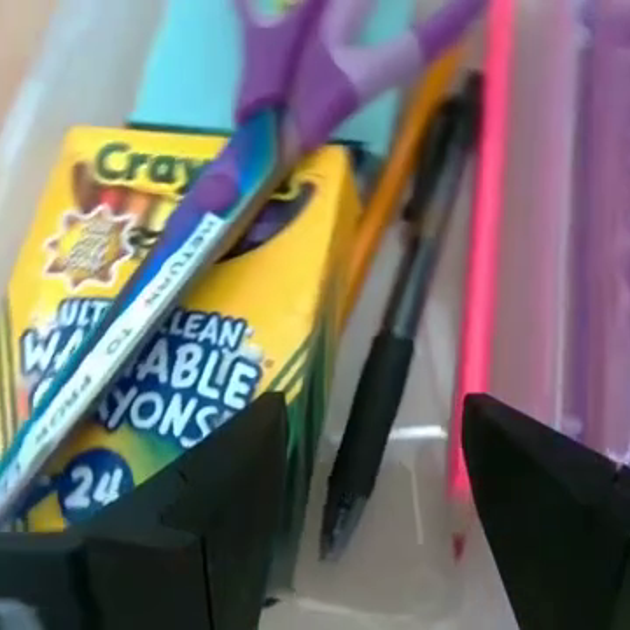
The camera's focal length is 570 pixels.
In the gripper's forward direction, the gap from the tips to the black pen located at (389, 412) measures one inch.
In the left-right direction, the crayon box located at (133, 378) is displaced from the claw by two inches left.
